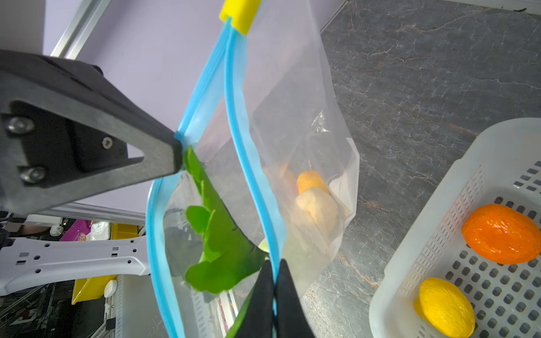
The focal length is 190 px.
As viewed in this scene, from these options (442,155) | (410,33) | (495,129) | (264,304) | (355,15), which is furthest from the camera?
(355,15)

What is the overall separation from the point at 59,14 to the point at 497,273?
0.785 meters

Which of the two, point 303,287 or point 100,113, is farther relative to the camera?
point 303,287

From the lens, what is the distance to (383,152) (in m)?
0.348

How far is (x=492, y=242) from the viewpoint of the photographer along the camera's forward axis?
0.211 metres

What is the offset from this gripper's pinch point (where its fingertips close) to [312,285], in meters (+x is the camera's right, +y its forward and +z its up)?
(0.071, 0.246, -0.155)

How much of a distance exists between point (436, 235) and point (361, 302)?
0.158 meters

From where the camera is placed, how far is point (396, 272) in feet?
0.676

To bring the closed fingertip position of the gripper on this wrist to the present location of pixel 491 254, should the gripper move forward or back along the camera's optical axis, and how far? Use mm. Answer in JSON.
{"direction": "forward", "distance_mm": 117}

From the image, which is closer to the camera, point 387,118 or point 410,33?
point 387,118

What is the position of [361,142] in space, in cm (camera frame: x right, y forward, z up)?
(17.4, 37.6, 3.8)

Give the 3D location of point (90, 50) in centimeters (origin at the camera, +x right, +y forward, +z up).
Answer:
(-38.0, 39.4, 21.8)

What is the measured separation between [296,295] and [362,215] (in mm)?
305

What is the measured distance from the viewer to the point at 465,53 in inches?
12.85

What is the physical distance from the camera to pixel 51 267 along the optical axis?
287mm

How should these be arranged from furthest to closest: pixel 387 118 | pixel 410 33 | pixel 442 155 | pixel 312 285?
pixel 410 33 → pixel 387 118 → pixel 312 285 → pixel 442 155

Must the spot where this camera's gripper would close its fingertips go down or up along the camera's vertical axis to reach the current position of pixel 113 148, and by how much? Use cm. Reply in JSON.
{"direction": "up", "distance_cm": 5.9}

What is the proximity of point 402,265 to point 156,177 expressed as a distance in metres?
0.247

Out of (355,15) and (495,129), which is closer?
(495,129)

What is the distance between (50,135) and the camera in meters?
0.090

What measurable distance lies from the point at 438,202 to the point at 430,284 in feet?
0.327

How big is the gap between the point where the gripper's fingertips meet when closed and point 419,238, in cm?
19.5

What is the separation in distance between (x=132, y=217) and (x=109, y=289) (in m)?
0.265

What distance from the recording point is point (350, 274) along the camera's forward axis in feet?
1.035

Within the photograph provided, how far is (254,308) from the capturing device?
64 mm

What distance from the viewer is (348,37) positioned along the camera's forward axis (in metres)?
0.482

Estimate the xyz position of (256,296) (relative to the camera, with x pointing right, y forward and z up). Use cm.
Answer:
(-0.6, 6.8, -4.5)
